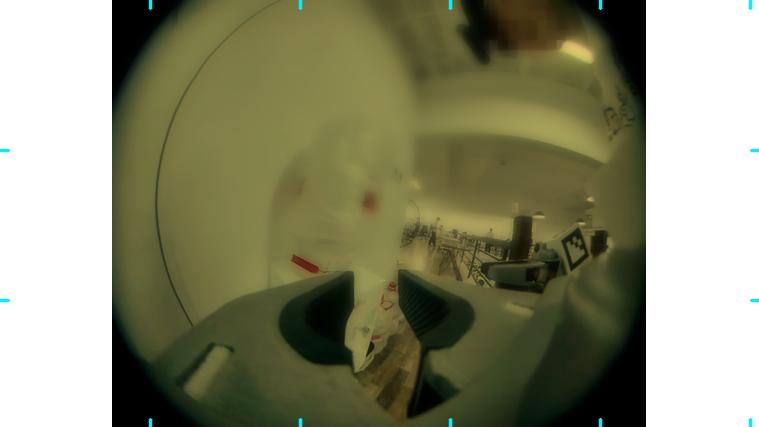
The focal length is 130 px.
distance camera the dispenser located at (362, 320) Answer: 12.6 in.
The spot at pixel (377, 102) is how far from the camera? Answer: 27.5 in.
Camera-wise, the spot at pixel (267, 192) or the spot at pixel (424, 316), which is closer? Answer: The spot at pixel (424, 316).
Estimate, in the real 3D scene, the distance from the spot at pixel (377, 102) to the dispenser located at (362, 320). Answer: 45.3 in.
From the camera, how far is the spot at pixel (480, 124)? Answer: 42.6 in.
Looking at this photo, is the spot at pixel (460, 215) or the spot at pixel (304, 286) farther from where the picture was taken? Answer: The spot at pixel (460, 215).
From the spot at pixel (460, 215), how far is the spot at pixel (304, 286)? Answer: 229.4 in.
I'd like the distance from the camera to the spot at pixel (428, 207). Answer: 202.9 in.
